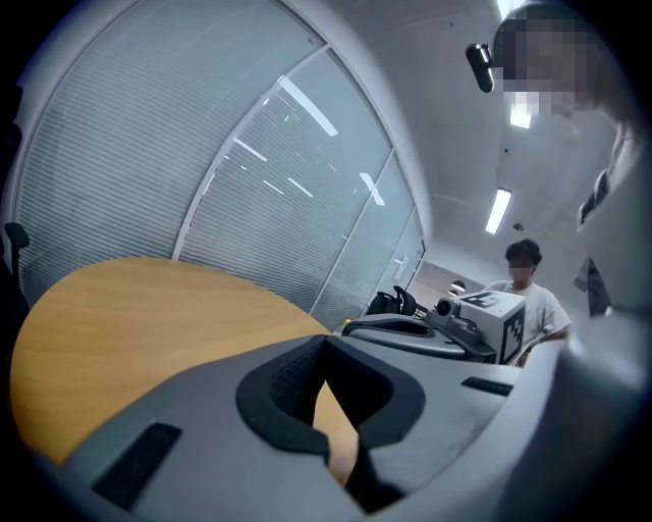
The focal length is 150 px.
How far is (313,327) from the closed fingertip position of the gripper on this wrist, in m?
0.64

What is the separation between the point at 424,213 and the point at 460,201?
1.17 m

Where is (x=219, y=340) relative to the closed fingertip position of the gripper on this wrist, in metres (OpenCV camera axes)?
(-0.295, 0.156, 0.231)

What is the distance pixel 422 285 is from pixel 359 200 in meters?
4.66

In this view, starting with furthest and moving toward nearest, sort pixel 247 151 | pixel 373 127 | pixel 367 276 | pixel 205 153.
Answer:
pixel 367 276
pixel 373 127
pixel 247 151
pixel 205 153

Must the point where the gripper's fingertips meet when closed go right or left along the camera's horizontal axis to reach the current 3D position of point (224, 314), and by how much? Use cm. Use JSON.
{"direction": "left", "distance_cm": 34.9}

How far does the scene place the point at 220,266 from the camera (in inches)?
29.26

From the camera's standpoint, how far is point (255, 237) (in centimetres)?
82.4

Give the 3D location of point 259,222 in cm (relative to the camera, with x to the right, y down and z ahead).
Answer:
(-37.5, -22.3, 81.0)

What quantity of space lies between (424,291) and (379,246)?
13.211 feet

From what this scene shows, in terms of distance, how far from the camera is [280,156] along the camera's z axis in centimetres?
73.2

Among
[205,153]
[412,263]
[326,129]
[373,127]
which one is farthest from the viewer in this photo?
[412,263]

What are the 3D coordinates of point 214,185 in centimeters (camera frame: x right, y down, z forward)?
(-52.2, -36.3, 58.4)

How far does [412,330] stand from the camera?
0.504ft

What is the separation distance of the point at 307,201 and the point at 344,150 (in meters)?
0.50

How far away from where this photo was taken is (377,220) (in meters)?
1.56

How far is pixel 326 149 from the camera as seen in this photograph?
34.80 inches

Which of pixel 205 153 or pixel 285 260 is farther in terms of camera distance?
pixel 285 260

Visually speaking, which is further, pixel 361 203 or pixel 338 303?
pixel 338 303

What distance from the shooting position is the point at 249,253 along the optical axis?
32.80 inches

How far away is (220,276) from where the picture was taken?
669mm

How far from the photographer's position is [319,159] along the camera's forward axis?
88.7 cm

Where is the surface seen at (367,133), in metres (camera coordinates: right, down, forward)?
(0.341, -1.074, 1.031)

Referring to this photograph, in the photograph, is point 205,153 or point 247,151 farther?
point 247,151

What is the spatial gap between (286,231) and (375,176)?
99.6 centimetres

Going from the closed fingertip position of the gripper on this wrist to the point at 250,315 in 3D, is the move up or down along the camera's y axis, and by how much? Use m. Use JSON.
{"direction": "down", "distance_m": 0.147}

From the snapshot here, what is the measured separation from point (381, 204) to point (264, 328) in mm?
1534
